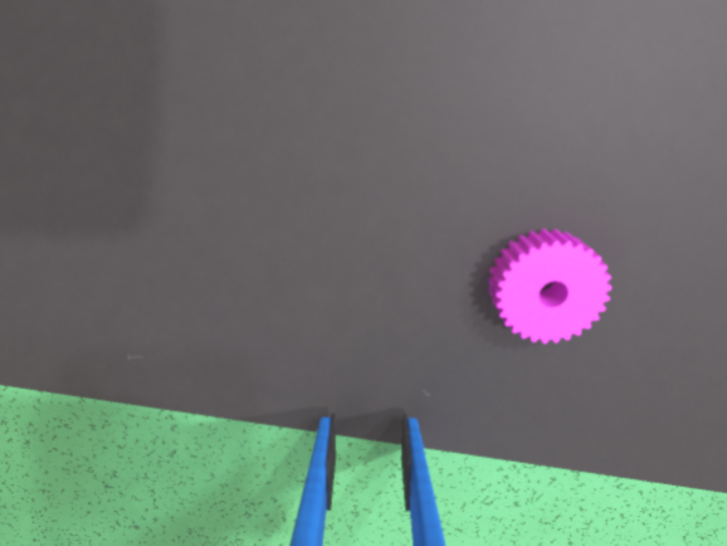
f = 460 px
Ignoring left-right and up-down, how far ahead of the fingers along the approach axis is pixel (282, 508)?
0.2 inches
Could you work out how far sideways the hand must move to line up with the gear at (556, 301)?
right: 1.5 inches
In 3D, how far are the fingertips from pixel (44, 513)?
3.7 inches
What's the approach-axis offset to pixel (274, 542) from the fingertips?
0.2 inches
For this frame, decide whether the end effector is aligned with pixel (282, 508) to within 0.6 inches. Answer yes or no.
no
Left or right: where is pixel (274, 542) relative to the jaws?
left
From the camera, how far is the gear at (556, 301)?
3.7 inches
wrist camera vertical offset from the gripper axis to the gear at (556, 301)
up: 1.5 inches
